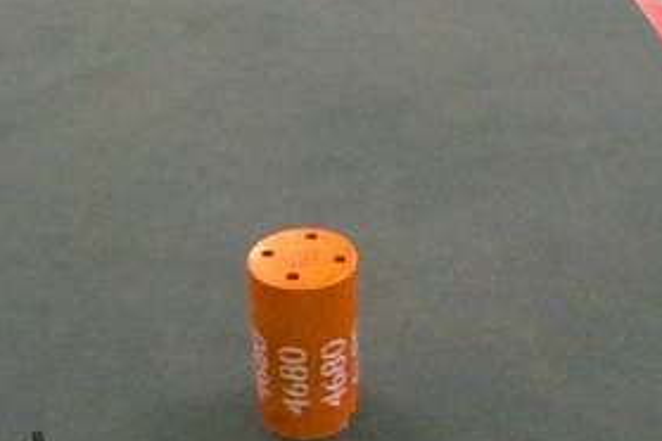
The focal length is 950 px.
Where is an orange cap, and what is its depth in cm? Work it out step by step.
Location: (304, 335)
Endpoints: (252, 334), (357, 334)
Apparent span = 357 − 252 = 105 px
Physical span ≈ 4.2 cm
Depth = focal length × physical span ÷ apparent span = 950 × 4.2 ÷ 105 = 38.0 cm
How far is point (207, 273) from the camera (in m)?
0.516
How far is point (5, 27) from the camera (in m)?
0.893
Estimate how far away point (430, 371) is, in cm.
44.1
